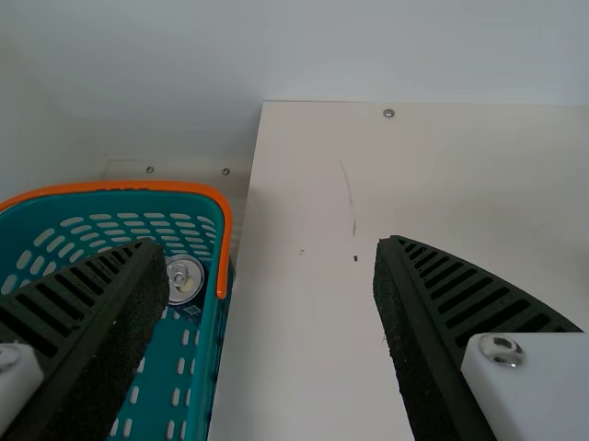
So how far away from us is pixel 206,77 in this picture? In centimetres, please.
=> about 46 cm
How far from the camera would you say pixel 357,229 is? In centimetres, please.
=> about 40 cm
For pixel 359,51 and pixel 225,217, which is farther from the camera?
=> pixel 359,51
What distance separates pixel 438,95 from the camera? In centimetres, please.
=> about 46 cm
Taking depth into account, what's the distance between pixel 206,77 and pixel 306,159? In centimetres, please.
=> about 17 cm
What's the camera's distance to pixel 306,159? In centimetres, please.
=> about 44 cm
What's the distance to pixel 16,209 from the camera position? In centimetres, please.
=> about 38 cm
